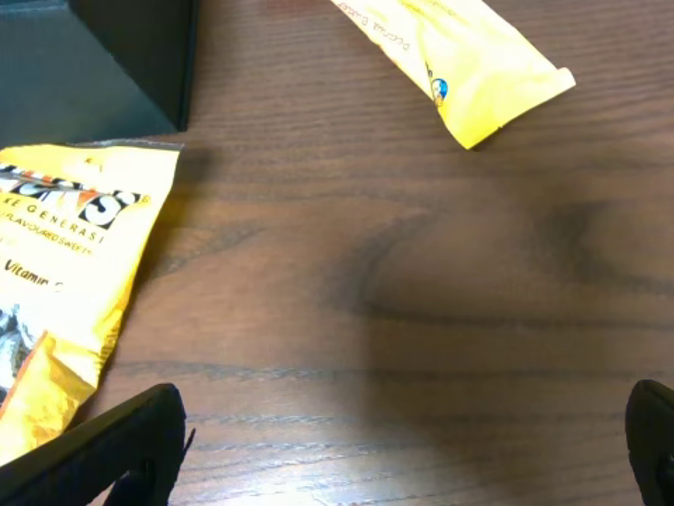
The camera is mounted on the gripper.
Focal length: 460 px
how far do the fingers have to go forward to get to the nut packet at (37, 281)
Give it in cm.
The nut packet at (37, 281): 8.2 centimeters.
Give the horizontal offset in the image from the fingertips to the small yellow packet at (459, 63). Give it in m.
It's 0.026 meters to the right.
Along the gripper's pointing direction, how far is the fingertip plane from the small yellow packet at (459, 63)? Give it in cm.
Around 14.3 centimeters to go.
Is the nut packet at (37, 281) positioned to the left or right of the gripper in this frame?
Pretty sure it's left.
